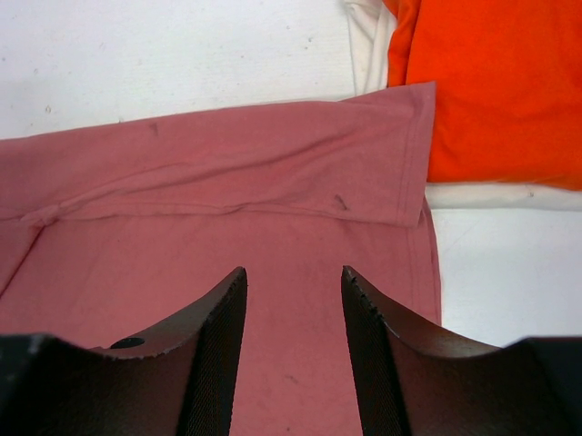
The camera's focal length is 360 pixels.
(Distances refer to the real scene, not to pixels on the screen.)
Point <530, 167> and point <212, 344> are 11.3 inches apart.
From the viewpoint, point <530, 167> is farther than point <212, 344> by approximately 7.5 inches.
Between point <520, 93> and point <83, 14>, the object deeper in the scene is point <83, 14>.
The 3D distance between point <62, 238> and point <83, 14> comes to 9.8 inches.
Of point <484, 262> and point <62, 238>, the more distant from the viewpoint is point <62, 238>.
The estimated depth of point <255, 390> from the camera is 14.6 inches.
